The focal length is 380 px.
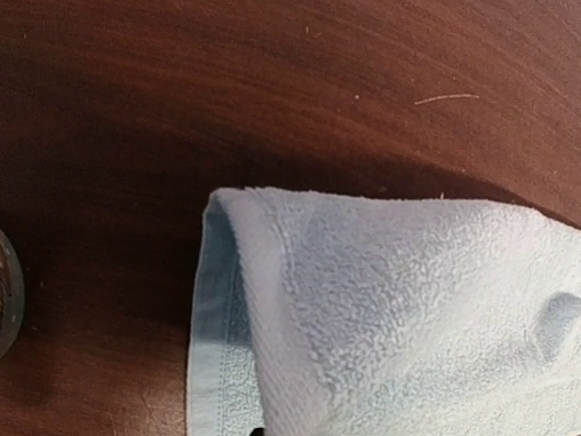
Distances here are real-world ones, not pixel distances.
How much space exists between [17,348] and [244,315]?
0.107 m

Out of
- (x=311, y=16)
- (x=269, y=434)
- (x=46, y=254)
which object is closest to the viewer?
(x=269, y=434)

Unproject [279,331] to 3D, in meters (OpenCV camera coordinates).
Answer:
(-0.003, 0.029, 0.095)

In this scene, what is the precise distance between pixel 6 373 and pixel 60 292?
0.049m

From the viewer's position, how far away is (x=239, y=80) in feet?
0.579

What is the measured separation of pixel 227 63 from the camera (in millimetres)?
176

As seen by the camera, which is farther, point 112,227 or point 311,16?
point 311,16

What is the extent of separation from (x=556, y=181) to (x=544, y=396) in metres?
0.157

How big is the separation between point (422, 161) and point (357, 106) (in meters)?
0.047

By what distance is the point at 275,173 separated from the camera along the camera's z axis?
0.582 feet

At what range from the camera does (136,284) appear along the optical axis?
0.507 ft

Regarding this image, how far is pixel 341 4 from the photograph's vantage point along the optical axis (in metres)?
0.198

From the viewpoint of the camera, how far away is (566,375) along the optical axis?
21.7 centimetres

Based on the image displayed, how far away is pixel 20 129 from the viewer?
0.144 m

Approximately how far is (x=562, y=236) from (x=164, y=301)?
0.246 meters

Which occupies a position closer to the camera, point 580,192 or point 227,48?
point 227,48

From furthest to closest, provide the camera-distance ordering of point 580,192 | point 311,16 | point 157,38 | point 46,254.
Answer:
1. point 580,192
2. point 311,16
3. point 157,38
4. point 46,254

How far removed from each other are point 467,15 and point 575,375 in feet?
0.907

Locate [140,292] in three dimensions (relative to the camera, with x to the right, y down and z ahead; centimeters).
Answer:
(-6.5, 3.1, 15.5)

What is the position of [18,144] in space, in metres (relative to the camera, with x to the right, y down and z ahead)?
(-0.123, -0.036, 0.144)

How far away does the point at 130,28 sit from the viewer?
16.3 cm

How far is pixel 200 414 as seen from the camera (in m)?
0.155

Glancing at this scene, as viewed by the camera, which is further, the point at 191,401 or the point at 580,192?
the point at 580,192
